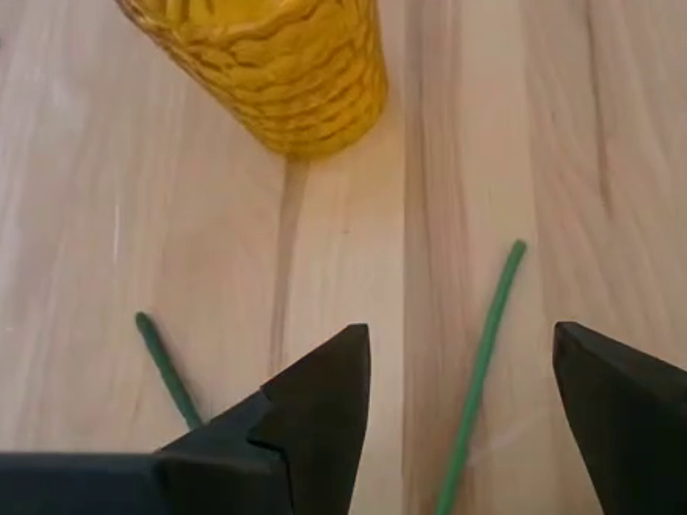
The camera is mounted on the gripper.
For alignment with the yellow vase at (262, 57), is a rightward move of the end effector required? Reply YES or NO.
NO

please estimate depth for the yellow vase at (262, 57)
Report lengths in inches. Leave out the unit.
5

